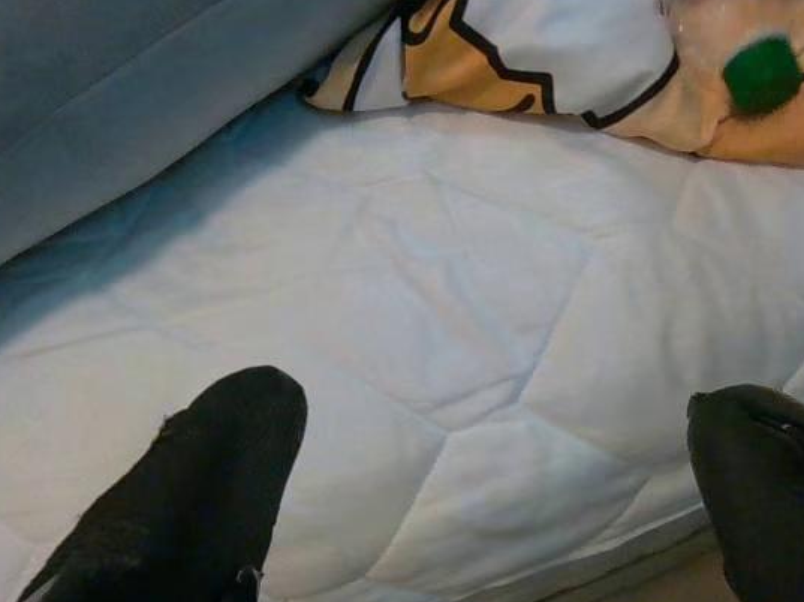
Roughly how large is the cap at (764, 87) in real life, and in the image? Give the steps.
Physical span: about 3.1 cm
Edge pixels: (750, 44), (773, 111)
Apparent span = sqrt((773 - 750)^2 + (111 - 44)^2) = 71 px
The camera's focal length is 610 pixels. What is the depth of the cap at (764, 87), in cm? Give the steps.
Distance from the camera = focal length * physical span / apparent span = 610 * 3.1 / 71 = 26.6 cm
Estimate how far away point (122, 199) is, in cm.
32.0
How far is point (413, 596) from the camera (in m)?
0.304
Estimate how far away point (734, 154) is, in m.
0.281
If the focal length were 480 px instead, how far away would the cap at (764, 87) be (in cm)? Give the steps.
Distance from the camera = focal length * physical span / apparent span = 480 * 3.1 / 71 = 21.0 cm
